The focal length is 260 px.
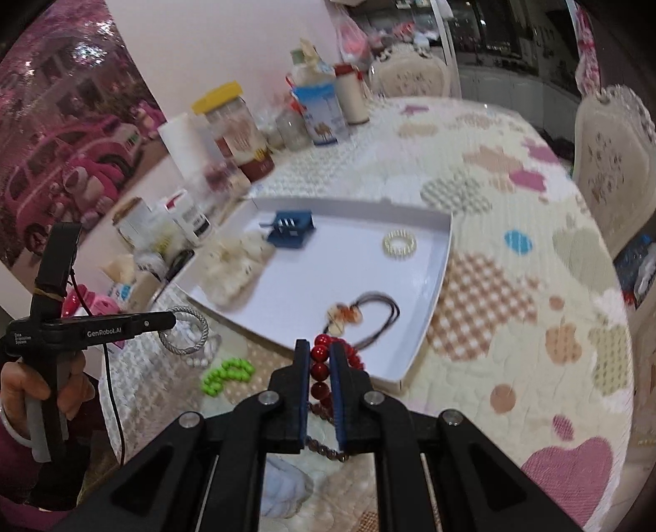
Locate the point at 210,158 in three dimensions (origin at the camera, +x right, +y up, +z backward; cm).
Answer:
(-27.9, 26.5, -53.5)

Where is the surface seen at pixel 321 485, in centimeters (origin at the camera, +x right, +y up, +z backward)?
(-0.2, -17.7, -15.1)

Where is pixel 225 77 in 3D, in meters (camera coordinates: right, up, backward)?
(-0.290, 0.569, -0.562)

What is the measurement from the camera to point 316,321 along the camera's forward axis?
263mm

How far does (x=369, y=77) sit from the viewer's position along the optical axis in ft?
3.815

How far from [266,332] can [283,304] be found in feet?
0.127

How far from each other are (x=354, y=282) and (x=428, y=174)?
0.258m

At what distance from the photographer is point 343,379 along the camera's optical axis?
91mm

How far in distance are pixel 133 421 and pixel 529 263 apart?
0.541m

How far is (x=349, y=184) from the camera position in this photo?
0.441 m

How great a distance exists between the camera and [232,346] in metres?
0.273

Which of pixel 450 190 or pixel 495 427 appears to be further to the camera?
pixel 450 190

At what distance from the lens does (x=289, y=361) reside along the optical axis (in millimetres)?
242

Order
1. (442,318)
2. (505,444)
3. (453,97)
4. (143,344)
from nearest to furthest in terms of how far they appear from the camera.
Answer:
1. (505,444)
2. (442,318)
3. (143,344)
4. (453,97)

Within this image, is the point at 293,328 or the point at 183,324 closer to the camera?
the point at 293,328

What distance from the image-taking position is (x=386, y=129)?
0.600 meters

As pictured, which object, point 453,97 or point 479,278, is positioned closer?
point 479,278

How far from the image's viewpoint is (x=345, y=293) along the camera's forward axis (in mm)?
277

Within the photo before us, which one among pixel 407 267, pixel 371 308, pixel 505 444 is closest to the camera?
pixel 505 444

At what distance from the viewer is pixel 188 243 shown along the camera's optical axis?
45.5cm

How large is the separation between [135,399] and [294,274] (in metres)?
0.293

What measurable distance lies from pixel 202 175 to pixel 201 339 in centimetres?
38.0

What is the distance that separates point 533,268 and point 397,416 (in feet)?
0.899
